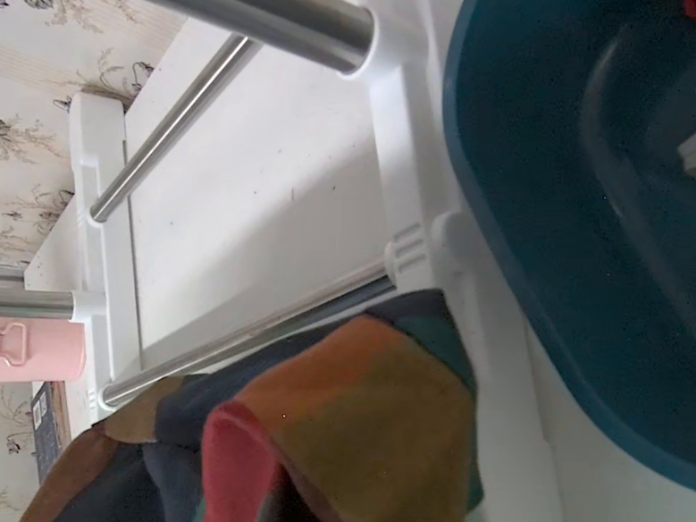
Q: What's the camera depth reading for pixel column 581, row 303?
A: 18.7cm
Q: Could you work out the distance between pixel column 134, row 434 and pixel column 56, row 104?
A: 48.7cm
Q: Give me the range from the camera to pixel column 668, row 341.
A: 19.9cm
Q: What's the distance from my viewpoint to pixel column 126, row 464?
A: 19.3cm
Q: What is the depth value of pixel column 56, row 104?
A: 58.8cm
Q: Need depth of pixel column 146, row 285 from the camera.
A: 51.8cm
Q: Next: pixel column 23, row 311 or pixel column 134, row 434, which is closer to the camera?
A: Pixel column 134, row 434
